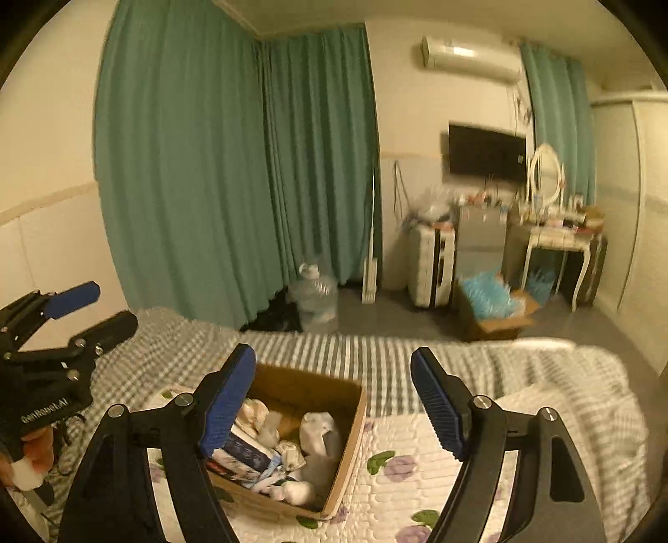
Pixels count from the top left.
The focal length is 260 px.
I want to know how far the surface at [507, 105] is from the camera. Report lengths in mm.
1387 mm, roughly.
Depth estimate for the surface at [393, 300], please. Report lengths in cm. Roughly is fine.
Depth: 206 cm.
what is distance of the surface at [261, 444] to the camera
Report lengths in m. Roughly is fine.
Looks like 0.28 m.
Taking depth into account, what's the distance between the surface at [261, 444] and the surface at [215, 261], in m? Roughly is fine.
I get 1.27 m.
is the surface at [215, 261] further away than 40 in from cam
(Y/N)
Y
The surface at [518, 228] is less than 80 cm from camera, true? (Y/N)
N
